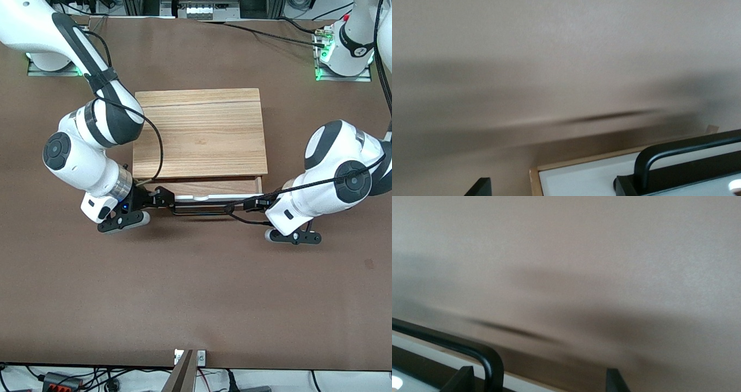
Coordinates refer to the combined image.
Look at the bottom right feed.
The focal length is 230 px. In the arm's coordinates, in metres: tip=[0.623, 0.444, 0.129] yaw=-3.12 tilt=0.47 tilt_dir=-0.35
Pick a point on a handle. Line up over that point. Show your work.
Handle: at (442, 338)
Spot straight below the gripper: (592, 342)
Error right in the picture ≈ -0.083 m
Error up in the picture ≈ 0.023 m
Picture right, in the arm's axes = (cos(yaw), sin(yaw)) = (cos(-3.12), sin(-3.12)) = (-1.000, -0.022)
Picture up, in the arm's axes = (-sin(yaw), cos(yaw)) = (0.022, -1.000)
Move = error right × picture right + error up × picture up = -0.083 × (-1.000, -0.022) + 0.023 × (0.022, -1.000) = (0.084, -0.021) m
Target = tip + move = (0.623, 0.444) + (0.084, -0.021) = (0.707, 0.423) m
Distance to move = √(0.084² + (-0.021)²) = 0.087 m
Lined up before moving (within 0.02 m)? 0.087 ≥ 0.02, so no
